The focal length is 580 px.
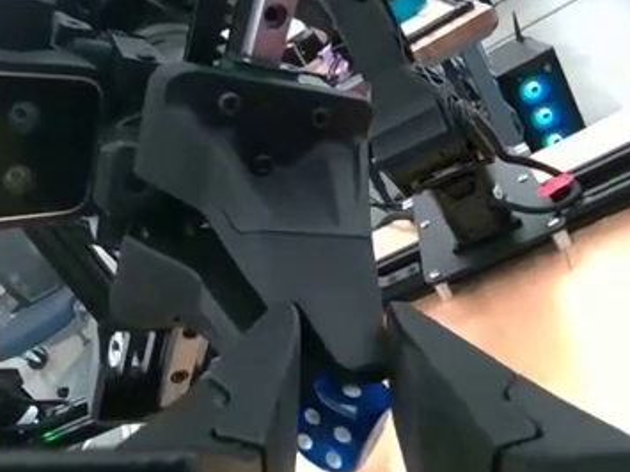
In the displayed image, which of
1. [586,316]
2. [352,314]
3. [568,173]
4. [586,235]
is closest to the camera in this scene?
[352,314]

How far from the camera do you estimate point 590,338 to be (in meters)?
0.392

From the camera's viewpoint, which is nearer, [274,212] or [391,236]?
[274,212]

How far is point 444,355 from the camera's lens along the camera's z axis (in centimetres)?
8.2

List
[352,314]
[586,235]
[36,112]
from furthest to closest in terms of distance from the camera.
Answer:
[586,235] → [36,112] → [352,314]

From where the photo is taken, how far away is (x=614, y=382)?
35.1cm

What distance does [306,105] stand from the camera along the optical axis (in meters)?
0.133

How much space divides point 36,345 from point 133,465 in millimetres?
3281

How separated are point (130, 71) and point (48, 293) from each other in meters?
3.451

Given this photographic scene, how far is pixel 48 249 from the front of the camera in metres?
0.554

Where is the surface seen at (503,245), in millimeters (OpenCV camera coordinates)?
(162, 8, 505)

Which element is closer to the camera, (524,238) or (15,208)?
(15,208)

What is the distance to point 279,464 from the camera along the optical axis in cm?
7.3

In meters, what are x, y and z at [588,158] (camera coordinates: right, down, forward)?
(0.269, -0.076, 0.574)

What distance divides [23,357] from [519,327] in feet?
11.126

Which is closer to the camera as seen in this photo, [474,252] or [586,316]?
[586,316]

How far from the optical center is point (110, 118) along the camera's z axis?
14.8cm

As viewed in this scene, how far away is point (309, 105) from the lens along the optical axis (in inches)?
5.24

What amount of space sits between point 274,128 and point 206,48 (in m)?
0.033

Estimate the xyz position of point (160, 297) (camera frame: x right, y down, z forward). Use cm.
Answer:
(-4.0, 1.6, 14.7)

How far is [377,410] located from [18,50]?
11.8cm

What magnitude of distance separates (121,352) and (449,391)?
0.414ft

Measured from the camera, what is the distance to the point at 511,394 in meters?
0.070
